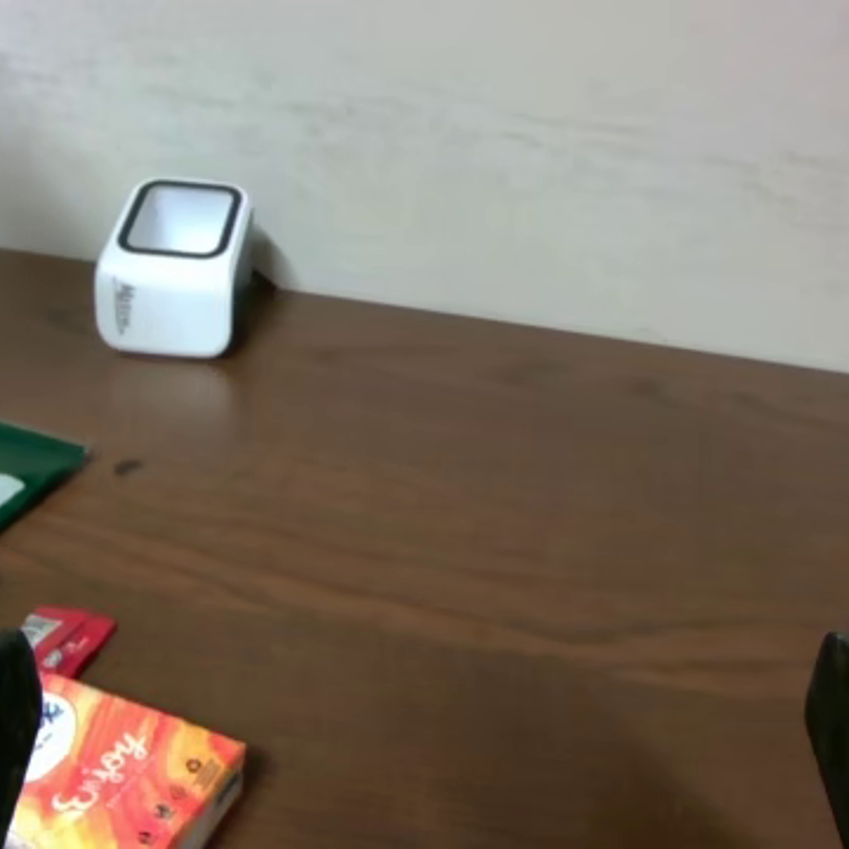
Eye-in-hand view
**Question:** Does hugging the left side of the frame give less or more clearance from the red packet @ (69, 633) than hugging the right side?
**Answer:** less

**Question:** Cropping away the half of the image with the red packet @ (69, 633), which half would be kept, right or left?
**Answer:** right

